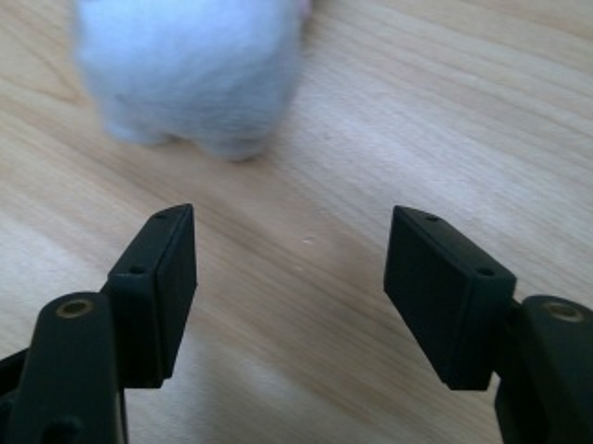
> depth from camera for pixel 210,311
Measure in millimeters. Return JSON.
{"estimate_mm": 117}
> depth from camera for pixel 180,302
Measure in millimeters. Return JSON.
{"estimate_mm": 82}
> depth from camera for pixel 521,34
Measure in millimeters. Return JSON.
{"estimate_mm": 133}
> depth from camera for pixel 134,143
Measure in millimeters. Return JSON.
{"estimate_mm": 119}
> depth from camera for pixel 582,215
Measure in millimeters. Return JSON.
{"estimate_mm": 128}
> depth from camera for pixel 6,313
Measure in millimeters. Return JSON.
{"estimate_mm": 113}
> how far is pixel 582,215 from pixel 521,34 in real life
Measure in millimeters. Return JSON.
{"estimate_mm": 59}
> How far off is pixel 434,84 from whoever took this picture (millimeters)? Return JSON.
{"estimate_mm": 130}
